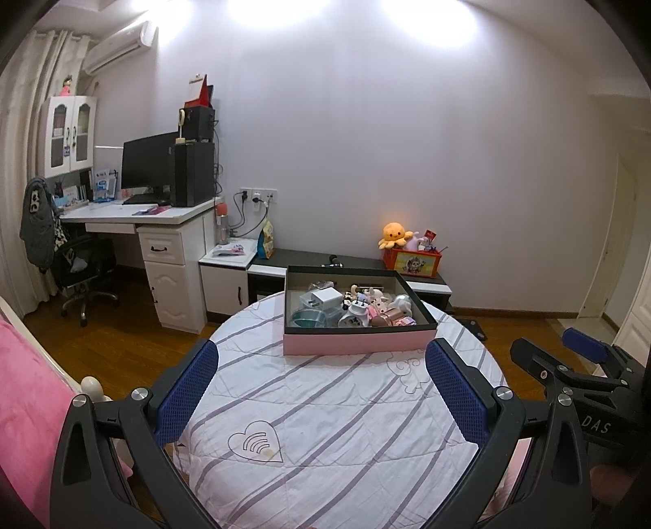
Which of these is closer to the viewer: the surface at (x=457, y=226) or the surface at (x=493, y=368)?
The surface at (x=493, y=368).
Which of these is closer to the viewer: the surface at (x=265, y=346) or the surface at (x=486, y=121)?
The surface at (x=265, y=346).
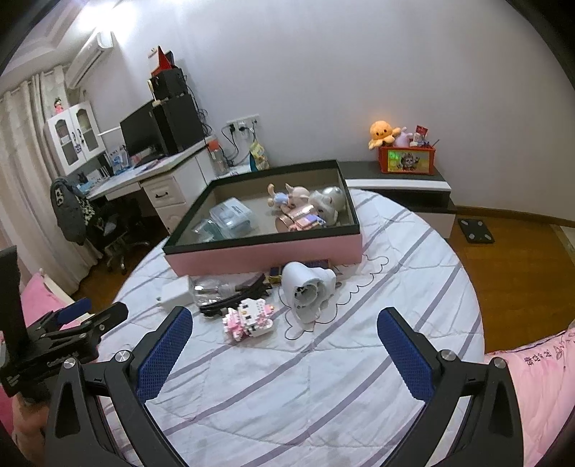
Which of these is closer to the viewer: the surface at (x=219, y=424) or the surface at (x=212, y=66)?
The surface at (x=219, y=424).
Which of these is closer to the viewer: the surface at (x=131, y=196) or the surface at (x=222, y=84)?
The surface at (x=222, y=84).
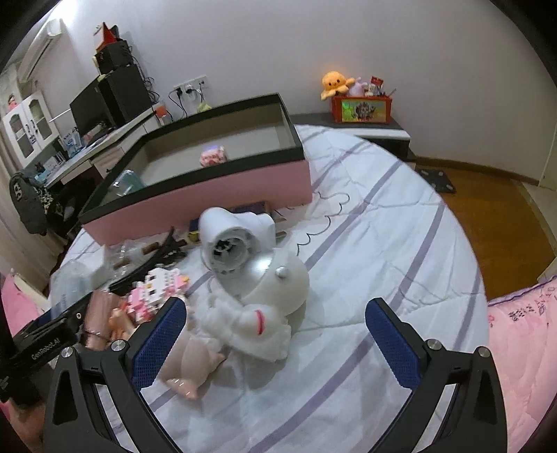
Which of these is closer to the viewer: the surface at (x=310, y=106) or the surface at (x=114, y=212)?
The surface at (x=114, y=212).
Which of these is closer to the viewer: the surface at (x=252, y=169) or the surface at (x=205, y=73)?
The surface at (x=252, y=169).
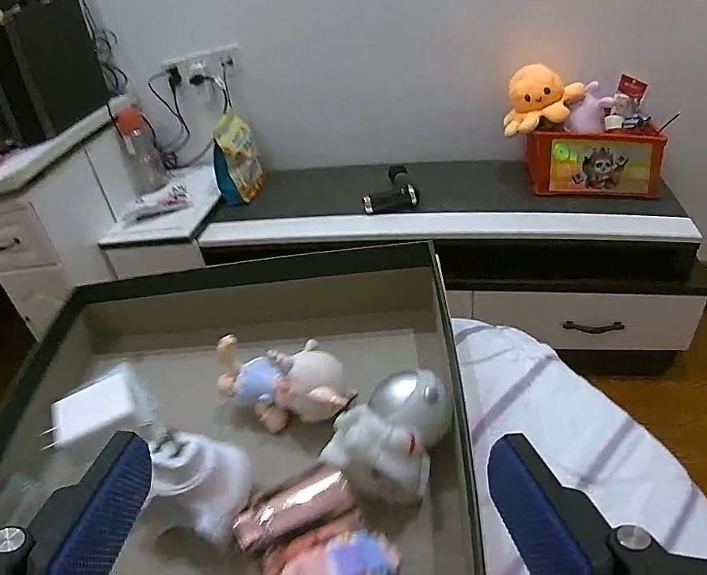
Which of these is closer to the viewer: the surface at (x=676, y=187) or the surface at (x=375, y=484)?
The surface at (x=375, y=484).
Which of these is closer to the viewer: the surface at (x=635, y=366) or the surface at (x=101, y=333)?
The surface at (x=101, y=333).
